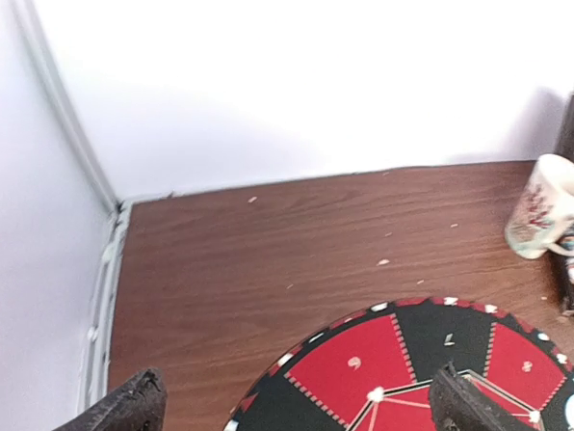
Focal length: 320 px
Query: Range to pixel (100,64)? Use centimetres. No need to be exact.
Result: 34 cm.
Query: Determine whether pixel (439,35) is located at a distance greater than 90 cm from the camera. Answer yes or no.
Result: No.
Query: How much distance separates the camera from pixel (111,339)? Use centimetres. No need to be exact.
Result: 34 cm.
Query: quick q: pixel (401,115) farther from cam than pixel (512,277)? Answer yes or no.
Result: Yes.
